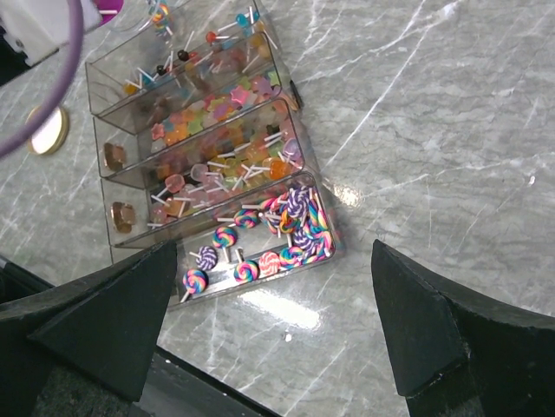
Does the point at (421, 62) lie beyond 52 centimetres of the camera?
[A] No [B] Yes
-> A
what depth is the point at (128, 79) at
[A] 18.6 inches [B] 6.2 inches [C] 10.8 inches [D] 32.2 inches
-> A
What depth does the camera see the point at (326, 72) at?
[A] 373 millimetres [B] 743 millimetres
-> A
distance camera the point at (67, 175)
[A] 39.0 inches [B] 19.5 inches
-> B
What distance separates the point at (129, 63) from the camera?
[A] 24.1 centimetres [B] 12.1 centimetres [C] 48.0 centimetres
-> C
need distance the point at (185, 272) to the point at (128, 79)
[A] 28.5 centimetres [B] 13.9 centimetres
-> A
